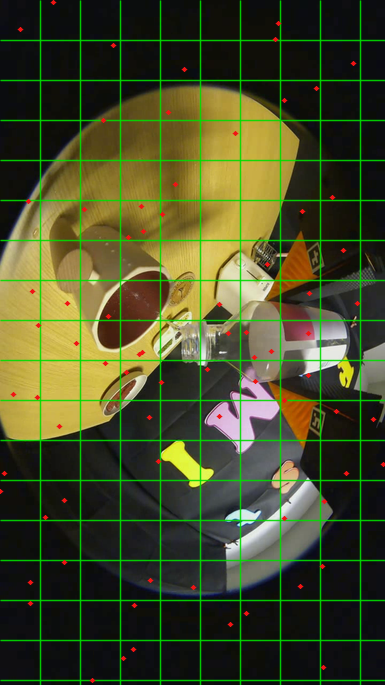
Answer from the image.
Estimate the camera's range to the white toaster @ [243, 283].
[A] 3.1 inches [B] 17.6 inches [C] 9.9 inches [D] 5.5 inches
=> B
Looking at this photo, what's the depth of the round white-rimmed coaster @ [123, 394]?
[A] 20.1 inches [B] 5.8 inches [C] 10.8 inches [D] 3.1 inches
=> A
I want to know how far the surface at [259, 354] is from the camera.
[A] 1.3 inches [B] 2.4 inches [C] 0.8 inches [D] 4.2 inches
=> D
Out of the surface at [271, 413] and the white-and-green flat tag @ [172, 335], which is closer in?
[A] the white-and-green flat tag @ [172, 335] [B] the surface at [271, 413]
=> A
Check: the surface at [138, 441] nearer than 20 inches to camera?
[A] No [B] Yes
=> A
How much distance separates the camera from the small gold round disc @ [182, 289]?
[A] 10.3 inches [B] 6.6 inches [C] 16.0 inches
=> C
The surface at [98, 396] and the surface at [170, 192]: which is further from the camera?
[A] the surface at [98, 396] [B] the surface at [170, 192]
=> A
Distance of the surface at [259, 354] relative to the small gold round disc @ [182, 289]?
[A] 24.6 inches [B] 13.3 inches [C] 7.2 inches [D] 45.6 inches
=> B
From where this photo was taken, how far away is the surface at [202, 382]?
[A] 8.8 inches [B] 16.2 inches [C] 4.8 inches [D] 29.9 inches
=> D
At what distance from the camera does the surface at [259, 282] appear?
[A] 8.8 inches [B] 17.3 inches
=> B
